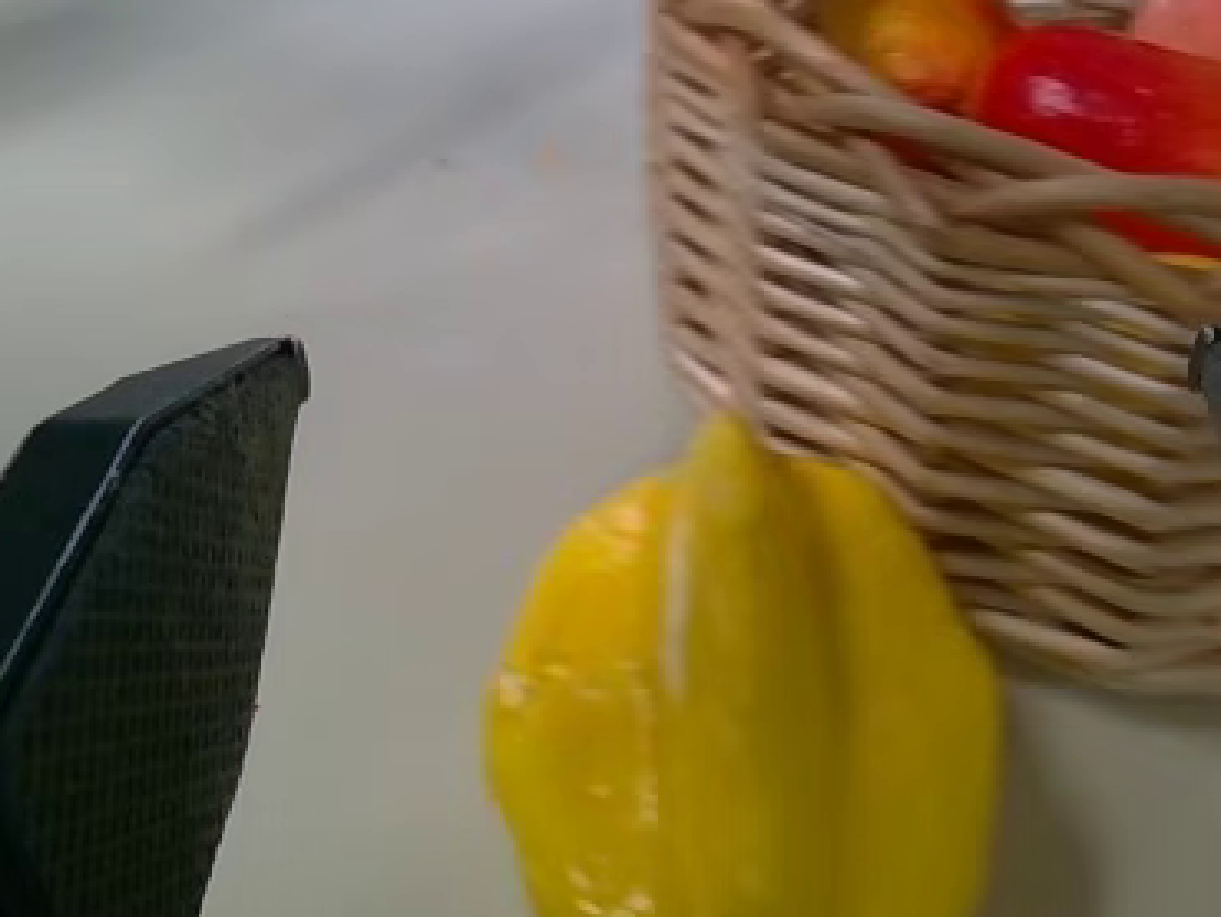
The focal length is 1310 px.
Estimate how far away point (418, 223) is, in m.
0.316
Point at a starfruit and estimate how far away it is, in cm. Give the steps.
Location: (742, 696)
Opposite edges: (522, 617), (981, 888)
Apparent size = sqrt((981 - 522)^2 + (888 - 617)^2) = 533 px
True size: about 7.1 cm
Depth = focal length * true size / apparent size = 1310 * 7.1 / 533 = 17.5 cm
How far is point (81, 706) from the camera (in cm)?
6.3
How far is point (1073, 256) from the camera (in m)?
0.168
